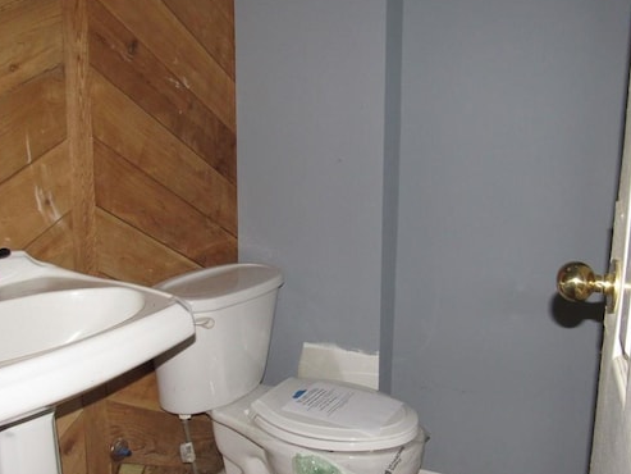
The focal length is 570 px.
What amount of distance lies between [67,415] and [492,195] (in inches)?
52.0

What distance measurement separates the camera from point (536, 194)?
1702 mm

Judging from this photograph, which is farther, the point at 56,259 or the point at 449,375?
the point at 449,375

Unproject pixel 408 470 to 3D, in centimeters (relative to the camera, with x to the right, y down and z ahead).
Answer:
(24, 60, 148)

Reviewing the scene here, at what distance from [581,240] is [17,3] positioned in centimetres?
156

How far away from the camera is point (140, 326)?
0.90 meters

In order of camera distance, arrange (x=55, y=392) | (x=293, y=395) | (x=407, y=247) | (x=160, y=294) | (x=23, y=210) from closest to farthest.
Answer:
(x=55, y=392), (x=160, y=294), (x=23, y=210), (x=293, y=395), (x=407, y=247)

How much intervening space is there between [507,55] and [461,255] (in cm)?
62

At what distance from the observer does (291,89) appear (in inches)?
70.9

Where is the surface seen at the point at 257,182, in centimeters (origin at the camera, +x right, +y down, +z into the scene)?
(-19, -18, 190)

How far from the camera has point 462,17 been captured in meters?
1.71

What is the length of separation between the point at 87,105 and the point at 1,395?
0.87 meters

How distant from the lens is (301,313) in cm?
191

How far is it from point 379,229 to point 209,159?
1.89 feet

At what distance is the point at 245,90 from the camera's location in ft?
6.15

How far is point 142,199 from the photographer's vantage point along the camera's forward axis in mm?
1587

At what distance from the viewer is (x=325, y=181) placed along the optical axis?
1804 millimetres

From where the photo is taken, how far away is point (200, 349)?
5.16 ft

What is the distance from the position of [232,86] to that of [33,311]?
106 cm

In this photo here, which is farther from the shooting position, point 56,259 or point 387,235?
point 387,235

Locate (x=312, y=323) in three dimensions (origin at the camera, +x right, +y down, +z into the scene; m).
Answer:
(-0.01, 0.28, 1.90)

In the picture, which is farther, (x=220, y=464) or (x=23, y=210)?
(x=220, y=464)

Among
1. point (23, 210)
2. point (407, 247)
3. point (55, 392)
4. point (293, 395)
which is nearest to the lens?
point (55, 392)
